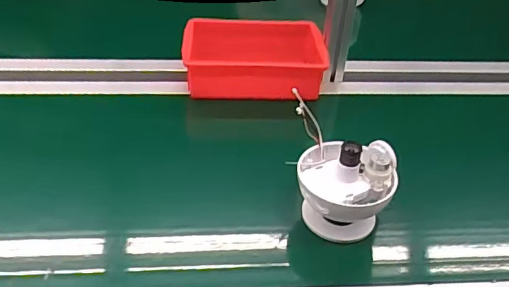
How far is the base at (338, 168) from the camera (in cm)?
59.5
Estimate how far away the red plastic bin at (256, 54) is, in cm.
86.8
